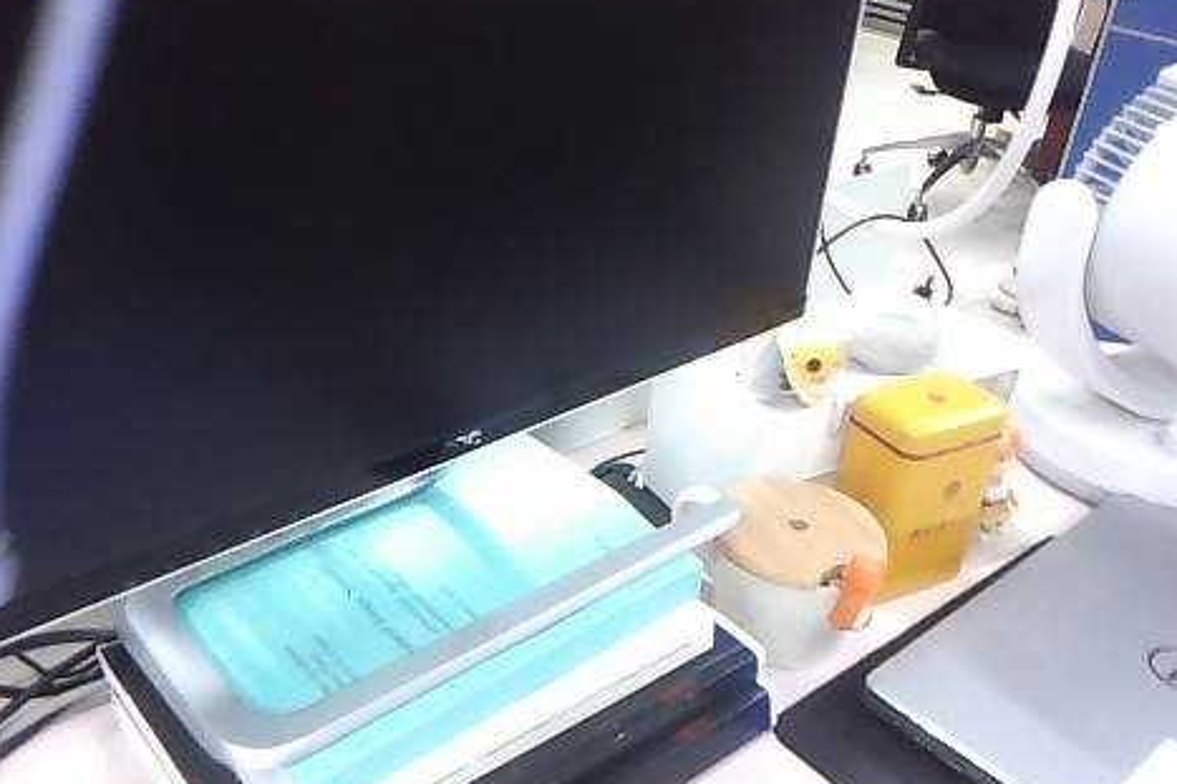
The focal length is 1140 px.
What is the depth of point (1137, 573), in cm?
76.2
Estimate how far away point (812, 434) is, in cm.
73.4
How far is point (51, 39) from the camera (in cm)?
35.0
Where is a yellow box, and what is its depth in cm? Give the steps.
Location: (926, 432)
Endpoints: (889, 597), (937, 373)
Span in the image = √((937 − 889)² + (597 − 373)²) = 229 px
Actual span ≈ 14.9 cm
Distance from the camera = focal length × actual span / span in the image = 1140 × 14.9 / 229 = 74.2 cm
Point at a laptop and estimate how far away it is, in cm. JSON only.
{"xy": [1127, 686], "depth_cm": 66.5}
